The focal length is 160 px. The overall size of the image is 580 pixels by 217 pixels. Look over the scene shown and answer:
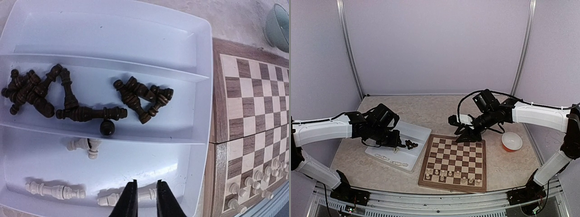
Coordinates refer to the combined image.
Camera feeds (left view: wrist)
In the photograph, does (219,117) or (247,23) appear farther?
(247,23)

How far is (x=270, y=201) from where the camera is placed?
261mm

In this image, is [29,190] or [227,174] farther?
[227,174]

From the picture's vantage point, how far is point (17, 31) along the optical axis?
153 millimetres

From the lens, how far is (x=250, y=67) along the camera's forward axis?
214 millimetres

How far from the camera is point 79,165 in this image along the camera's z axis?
0.567ft

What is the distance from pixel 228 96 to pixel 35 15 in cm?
29.5

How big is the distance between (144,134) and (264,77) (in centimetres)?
22.8

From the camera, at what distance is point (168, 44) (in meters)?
0.20

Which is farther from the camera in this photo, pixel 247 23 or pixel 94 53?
pixel 247 23

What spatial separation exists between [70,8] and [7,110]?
0.517 feet

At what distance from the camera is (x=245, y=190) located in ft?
0.65

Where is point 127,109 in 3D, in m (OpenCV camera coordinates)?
(-0.020, 0.001, 0.188)

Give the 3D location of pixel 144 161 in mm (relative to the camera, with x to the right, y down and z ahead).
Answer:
(0, 66, 191)

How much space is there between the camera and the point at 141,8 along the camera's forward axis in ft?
0.58

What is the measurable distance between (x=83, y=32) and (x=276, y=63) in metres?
0.35

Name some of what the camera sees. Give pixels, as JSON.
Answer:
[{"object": "teal bowl", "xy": [280, 25]}]

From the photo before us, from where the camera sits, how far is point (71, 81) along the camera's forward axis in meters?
0.17
